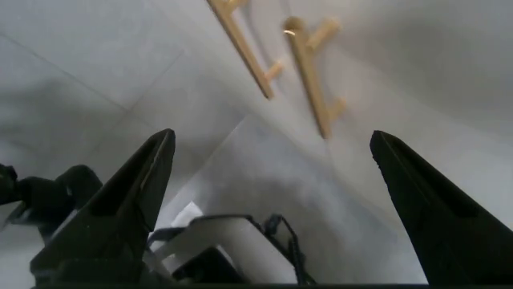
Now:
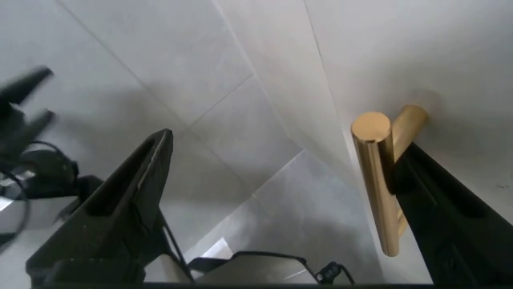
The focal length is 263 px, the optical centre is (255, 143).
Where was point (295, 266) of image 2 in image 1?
[243, 224]
